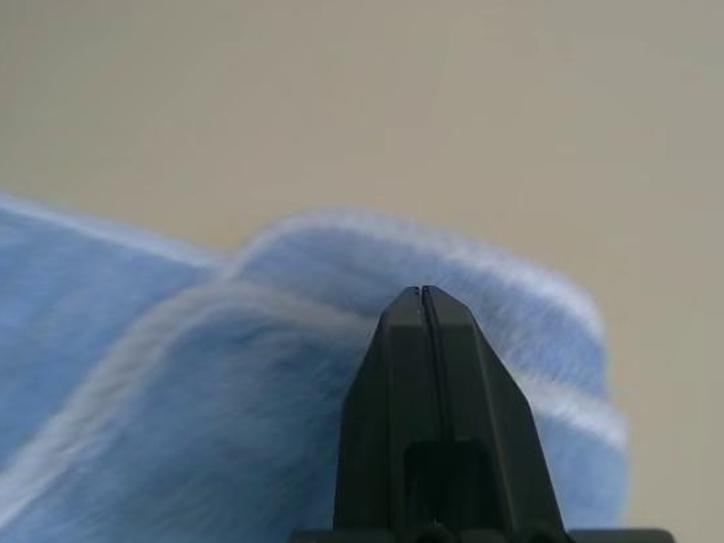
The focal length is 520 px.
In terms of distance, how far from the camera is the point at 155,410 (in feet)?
0.479

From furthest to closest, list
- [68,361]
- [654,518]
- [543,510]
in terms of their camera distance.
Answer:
[68,361] > [654,518] > [543,510]

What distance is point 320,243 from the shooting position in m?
0.164

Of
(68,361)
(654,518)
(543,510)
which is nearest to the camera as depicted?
(543,510)

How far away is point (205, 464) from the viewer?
13.9 cm

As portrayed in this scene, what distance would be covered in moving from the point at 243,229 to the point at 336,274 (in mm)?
58

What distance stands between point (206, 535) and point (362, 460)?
7.6cm

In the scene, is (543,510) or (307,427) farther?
(307,427)

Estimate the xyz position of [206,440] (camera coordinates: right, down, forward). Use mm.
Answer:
(-42, 46, 142)

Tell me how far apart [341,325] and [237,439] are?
0.139 ft

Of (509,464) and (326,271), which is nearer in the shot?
(509,464)

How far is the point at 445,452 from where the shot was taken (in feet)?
0.261

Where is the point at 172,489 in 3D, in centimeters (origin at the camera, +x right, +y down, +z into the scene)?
(-5.0, 5.7, 13.7)

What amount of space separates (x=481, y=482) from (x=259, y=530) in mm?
78

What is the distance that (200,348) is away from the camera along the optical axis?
0.154m

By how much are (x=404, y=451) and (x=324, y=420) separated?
70mm

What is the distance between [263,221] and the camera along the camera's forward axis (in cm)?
20.3

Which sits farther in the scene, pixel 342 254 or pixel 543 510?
pixel 342 254

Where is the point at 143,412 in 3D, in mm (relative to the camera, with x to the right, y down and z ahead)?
(-61, 39, 146)

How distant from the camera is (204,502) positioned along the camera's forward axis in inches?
5.32

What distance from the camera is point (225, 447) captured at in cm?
14.1

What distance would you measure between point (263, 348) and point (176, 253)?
69 millimetres

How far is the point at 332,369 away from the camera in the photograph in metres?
0.149
